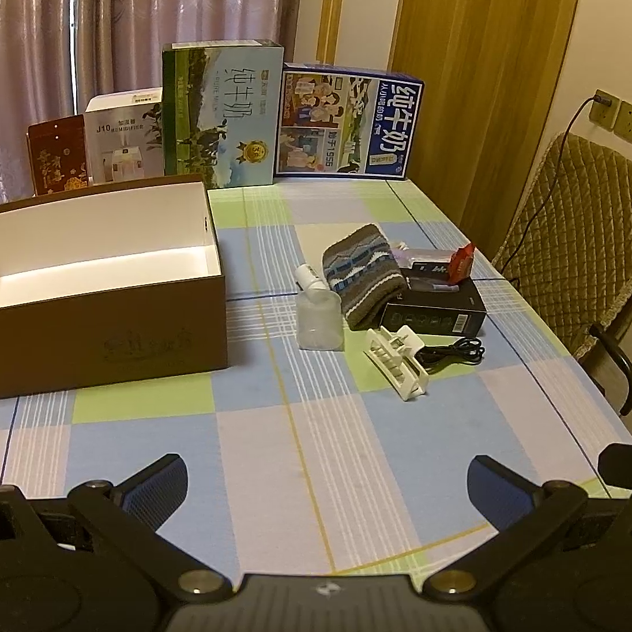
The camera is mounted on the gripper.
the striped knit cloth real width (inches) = 3.3
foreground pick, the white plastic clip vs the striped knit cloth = white plastic clip
